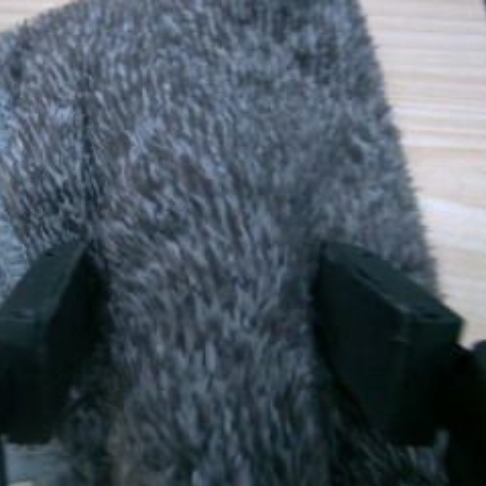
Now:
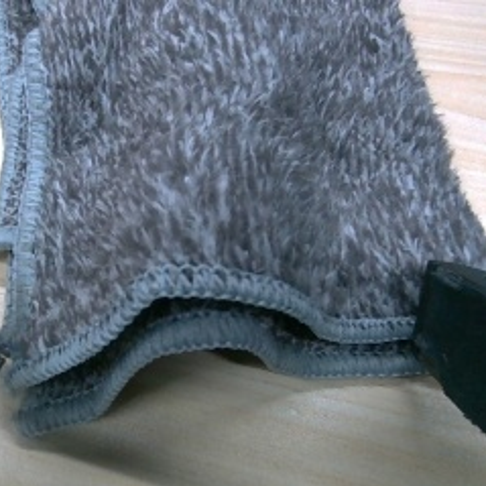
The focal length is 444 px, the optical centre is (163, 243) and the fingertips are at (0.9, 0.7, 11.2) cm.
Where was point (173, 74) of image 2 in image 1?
[155, 261]
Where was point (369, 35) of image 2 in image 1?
[352, 139]
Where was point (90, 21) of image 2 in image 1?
[56, 173]
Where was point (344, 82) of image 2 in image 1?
[325, 205]
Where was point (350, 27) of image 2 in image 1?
[333, 130]
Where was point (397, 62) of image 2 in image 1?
[385, 172]
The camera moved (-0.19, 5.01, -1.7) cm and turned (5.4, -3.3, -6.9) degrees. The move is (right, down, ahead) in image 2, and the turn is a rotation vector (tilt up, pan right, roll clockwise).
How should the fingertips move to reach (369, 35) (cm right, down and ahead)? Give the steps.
In image 1: (352, 139)
Lens distortion: small
With the camera's turn undone = (352, 139) rotated by (-5.4, 3.3, 6.9) degrees = (389, 205)
Shift in y = 205 - 35 = 170 px
Pixels from centre = 205 - 243 = -38 px
Depth = (focal length × move down - pixels from centre × move ahead) / shift = (444 × 5.01 - (-38) × (-1.7)) / 170 = (2224.44 - 64.6) / 170 = 2159.84 / 170 = 12.7 cm
Right of the camera = (x - centre x) × depth / focal length = (369 - 163) × 12.7 / 444 = 5.9 cm
Down from the camera = (y - centre y) × depth / focal length = (35 - 243) × 12.7 / 444 = -5.9 cm
From the fingertips = (right, down, depth) - fingertips = (5.9, -5.9, 12.7) - (0.9, 0.7, 11.2) = (5.0, -6.6, 1.5) cm
Between the fingers? no
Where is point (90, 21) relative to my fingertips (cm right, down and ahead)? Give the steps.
In image 1: (56, 173)
Lens distortion: small
With the camera's turn undone = (56, 173) rotated by (-5.4, 3.3, 6.9) degrees = (90, 205)
Shift in y = 205 - 21 = 184 px
Pixels from centre = 205 - 243 = -38 px
Depth = (focal length × move down - pixels from centre × move ahead) / shift = (444 × 5.01 - (-38) × (-1.7)) / 184 = (2224.44 - 64.6) / 184 = 2159.84 / 184 = 11.7 cm
Right of the camera = (x - centre x) × depth / focal length = (90 - 163) × 11.7 / 444 = -1.9 cm
Down from the camera = (y - centre y) × depth / focal length = (21 - 243) × 11.7 / 444 = -5.8 cm
From the fingertips = (right, down, depth) - fingertips = (-1.9, -5.8, 11.7) - (0.9, 0.7, 11.2) = (-2.8, -6.5, 0.5) cm
Between the fingers? no
